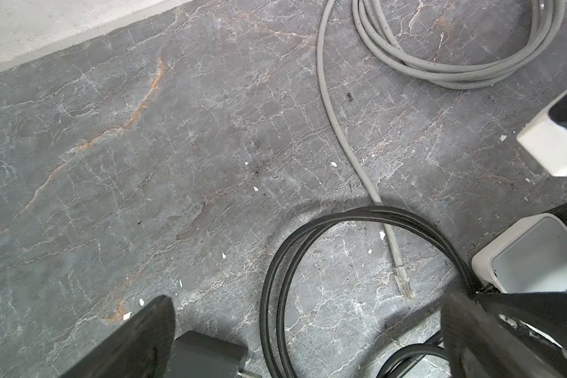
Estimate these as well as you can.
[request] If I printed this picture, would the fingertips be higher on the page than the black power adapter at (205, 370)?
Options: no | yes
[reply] yes
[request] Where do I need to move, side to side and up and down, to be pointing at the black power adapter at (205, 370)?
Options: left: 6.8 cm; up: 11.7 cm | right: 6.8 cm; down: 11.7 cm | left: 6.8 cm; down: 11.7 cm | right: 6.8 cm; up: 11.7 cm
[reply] left: 6.8 cm; down: 11.7 cm
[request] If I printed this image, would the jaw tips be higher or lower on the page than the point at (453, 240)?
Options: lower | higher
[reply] lower
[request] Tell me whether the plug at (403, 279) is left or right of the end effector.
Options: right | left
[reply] right
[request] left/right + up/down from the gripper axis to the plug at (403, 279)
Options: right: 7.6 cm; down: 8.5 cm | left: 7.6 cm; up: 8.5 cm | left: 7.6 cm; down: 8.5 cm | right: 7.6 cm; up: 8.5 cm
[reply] right: 7.6 cm; down: 8.5 cm
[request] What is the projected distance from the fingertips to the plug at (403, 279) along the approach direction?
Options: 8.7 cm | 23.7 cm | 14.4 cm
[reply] 8.7 cm
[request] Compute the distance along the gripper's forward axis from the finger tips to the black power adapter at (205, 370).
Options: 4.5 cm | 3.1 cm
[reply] 4.5 cm
